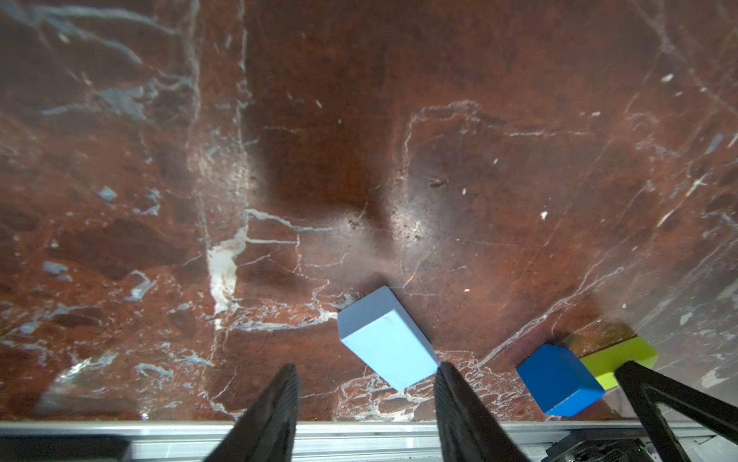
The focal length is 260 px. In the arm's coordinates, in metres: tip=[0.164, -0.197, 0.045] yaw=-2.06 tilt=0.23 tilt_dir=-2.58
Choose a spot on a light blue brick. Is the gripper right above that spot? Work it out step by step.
Light blue brick: at (388, 340)
Spot straight below the gripper: (356, 315)
Gap right in the image: about 0.014 m
Gap up in the image: about -0.014 m
Image right, in the arm's axes = (cos(yaw), sin(yaw)) = (cos(-2.06), sin(-2.06)) = (-0.470, -0.883)
Image up, in the arm's axes = (-sin(yaw), cos(yaw)) = (0.883, -0.470)
Move = gap right * image right + gap up * image up = 0.014 * (-0.470, -0.883) + (-0.014) * (0.883, -0.470) = (-0.019, -0.006) m
Target = tip + move = (0.164, -0.197) + (-0.019, -0.006) = (0.145, -0.203) m
Length of the move = sqrt((-0.019)^2 + (-0.006)^2) = 0.01992 m
Lined up (within 0.02 m)? 0.01992 < 0.02, so yes
